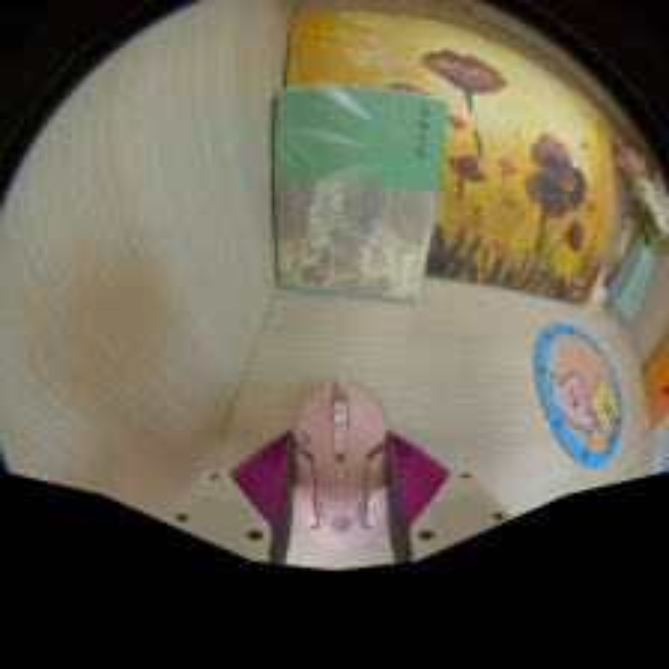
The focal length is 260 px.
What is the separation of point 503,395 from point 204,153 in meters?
0.317

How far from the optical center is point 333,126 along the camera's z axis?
0.620ft

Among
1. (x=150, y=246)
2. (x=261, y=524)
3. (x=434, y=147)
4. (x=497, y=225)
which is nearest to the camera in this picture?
(x=261, y=524)

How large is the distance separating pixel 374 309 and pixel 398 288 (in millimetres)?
36

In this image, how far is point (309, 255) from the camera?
27.6 cm

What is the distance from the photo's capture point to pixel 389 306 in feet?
0.955

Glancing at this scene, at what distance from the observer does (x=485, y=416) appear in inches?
7.89

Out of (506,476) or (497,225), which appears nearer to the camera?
(506,476)

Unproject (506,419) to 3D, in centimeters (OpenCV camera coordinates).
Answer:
(16.0, 8.0, 19.6)

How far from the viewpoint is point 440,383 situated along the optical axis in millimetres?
225

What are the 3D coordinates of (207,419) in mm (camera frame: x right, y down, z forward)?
(-95, 64, 170)

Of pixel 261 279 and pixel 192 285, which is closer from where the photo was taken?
pixel 192 285

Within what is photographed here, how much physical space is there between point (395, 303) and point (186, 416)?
241 mm

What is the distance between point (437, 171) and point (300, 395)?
24.7 cm

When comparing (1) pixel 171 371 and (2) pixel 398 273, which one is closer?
(1) pixel 171 371

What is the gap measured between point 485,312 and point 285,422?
26.0 cm

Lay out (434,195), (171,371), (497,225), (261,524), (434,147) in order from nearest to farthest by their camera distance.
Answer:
(261,524)
(171,371)
(434,147)
(434,195)
(497,225)

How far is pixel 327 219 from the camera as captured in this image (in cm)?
24.9

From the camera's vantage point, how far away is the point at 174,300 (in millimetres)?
128

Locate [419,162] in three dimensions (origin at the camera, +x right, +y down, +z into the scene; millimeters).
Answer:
(80, -162, 199)

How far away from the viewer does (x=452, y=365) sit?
0.237 metres

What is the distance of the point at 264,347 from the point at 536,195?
0.376 m

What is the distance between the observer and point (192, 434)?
0.150 metres
